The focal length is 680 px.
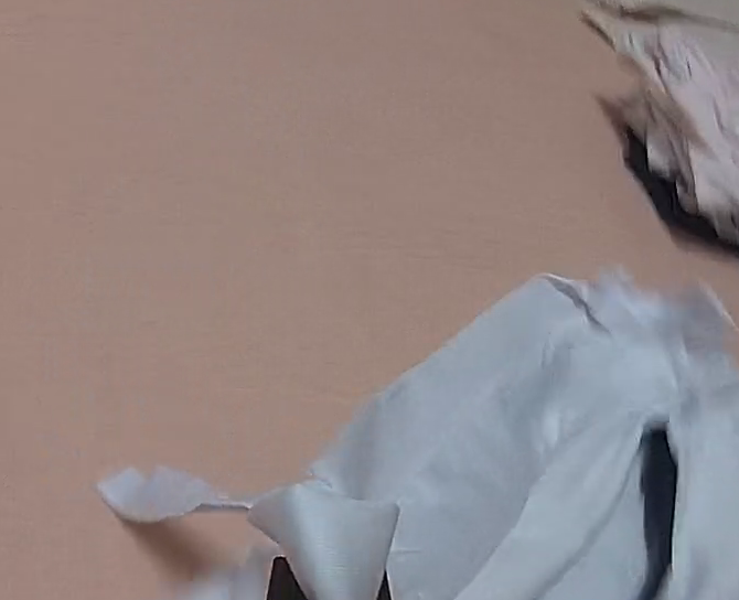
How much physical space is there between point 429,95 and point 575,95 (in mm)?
163

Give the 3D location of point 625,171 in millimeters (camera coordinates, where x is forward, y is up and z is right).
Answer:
(485, 101, 194)

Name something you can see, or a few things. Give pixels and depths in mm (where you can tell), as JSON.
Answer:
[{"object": "pink bed", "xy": [115, 143], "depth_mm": 313}, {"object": "white shirt", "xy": [611, 529]}]

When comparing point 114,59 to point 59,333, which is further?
point 114,59

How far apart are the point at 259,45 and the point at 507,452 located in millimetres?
305

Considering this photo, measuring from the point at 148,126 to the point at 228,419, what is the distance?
0.553 ft

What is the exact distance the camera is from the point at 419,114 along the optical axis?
421 mm

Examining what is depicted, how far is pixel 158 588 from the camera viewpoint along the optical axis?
199 millimetres

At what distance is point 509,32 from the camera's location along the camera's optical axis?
1.844ft

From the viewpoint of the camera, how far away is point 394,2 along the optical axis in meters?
0.513

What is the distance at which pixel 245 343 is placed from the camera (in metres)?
0.270

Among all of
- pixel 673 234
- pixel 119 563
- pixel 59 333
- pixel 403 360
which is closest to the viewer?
pixel 119 563

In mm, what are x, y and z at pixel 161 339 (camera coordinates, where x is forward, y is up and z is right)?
(257, -14, -81)

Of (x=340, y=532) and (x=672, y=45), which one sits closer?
(x=340, y=532)

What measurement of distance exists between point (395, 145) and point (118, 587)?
0.284 m

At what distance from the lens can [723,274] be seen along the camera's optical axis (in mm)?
456

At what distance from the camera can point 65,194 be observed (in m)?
0.283

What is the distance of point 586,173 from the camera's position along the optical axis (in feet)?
1.502
